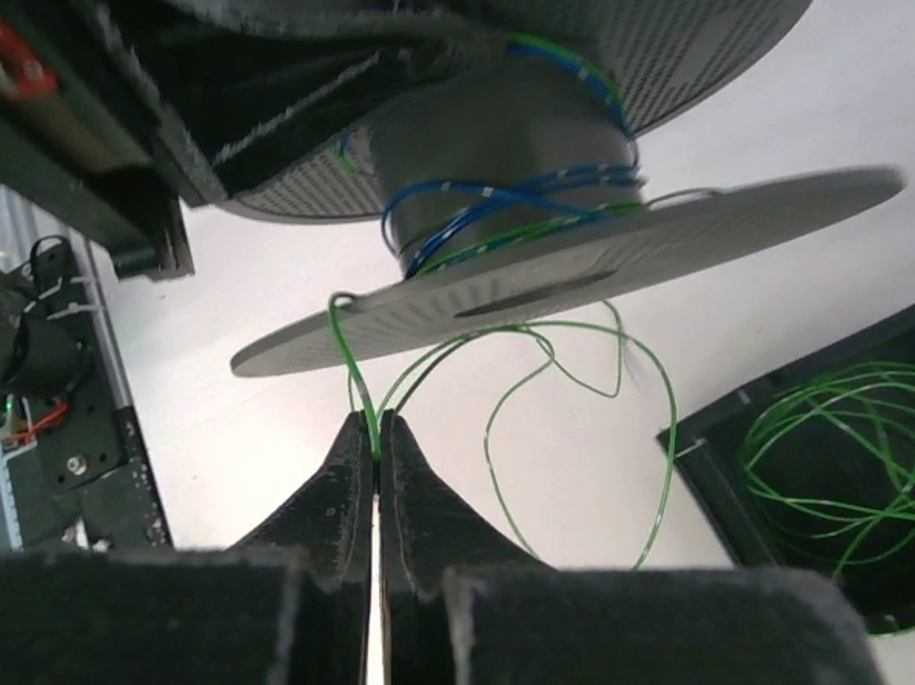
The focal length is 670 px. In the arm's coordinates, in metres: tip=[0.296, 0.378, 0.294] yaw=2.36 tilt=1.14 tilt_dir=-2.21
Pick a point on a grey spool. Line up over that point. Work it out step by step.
Grey spool: pixel (507, 125)
Going straight down, the gripper lands at: (520, 472)
Error right in the picture ~ 0.030 m
Error up in the picture ~ 0.083 m
Picture right, in the arm's axes = (cos(yaw), sin(yaw)) = (cos(2.36), sin(2.36)) = (-0.710, 0.704)
Picture up, in the arm's axes = (-sin(yaw), cos(yaw)) = (-0.704, -0.710)
Move = error right * picture right + error up * picture up = 0.030 * (-0.710, 0.704) + 0.083 * (-0.704, -0.710) = (-0.080, -0.038) m
New position = tip + move = (0.296, 0.378) + (-0.080, -0.038) = (0.216, 0.340) m
Distance to move = sqrt((-0.080)**2 + (-0.038)**2) = 0.089 m
Already lined up (within 0.02 m)? 0.089 >= 0.02, so no
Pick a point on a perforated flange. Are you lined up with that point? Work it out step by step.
Perforated flange: pixel (675, 34)
Going straight down, the gripper lands at: (520, 472)
Error right in the picture ~ 0.078 m
Error up in the picture ~ 0.114 m
Picture right, in the arm's axes = (cos(yaw), sin(yaw)) = (cos(2.36), sin(2.36)) = (-0.710, 0.704)
Picture up, in the arm's axes = (-sin(yaw), cos(yaw)) = (-0.704, -0.710)
Move = error right * picture right + error up * picture up = 0.078 * (-0.710, 0.704) + 0.114 * (-0.704, -0.710) = (-0.136, -0.026) m
New position = tip + move = (0.296, 0.378) + (-0.136, -0.026) = (0.160, 0.352) m
Distance to move = sqrt((-0.136)**2 + (-0.026)**2) = 0.138 m
Lined up (within 0.02 m)? 0.138 >= 0.02, so no
